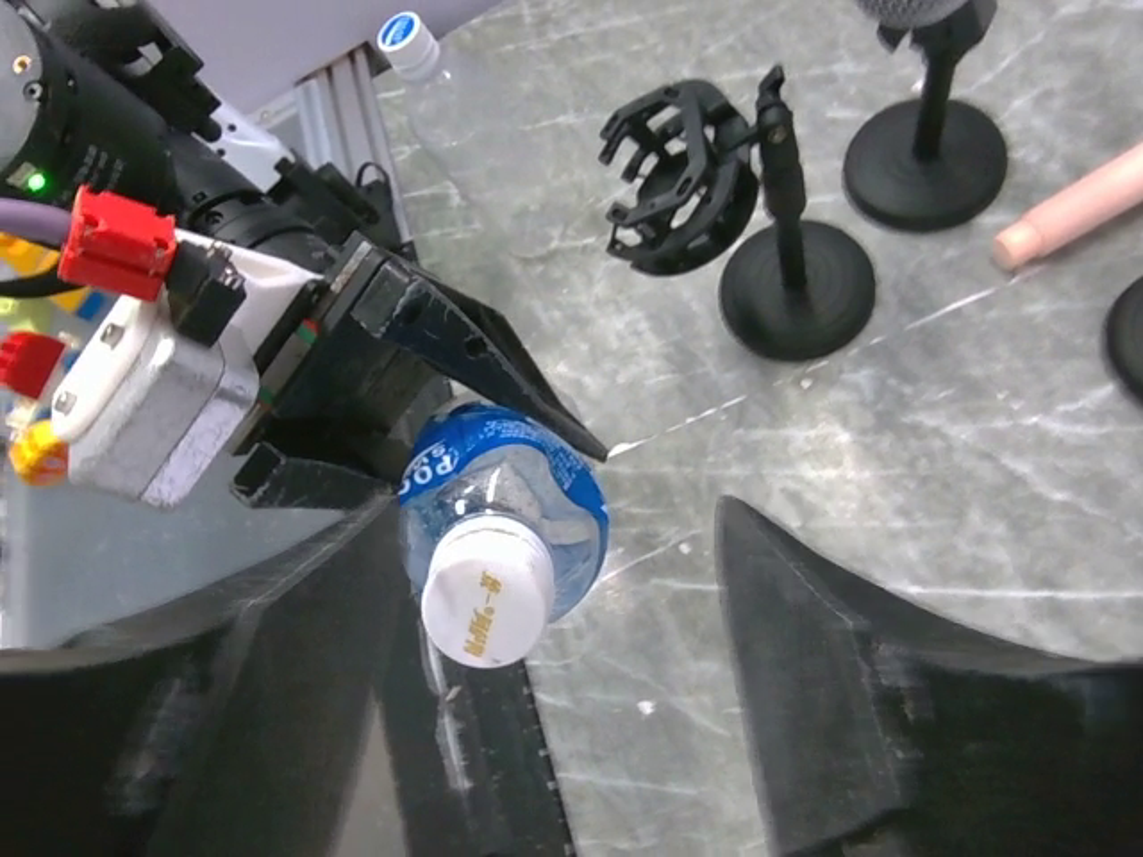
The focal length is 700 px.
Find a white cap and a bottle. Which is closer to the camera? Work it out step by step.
White cap: at (490, 590), depth ≈ 16.0 cm
Bottle: at (502, 504), depth ≈ 18.4 cm
Comparison: 16.0 < 18.4
Answer: white cap
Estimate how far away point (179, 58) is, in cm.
26.7
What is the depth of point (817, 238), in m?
0.51
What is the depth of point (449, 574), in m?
0.16
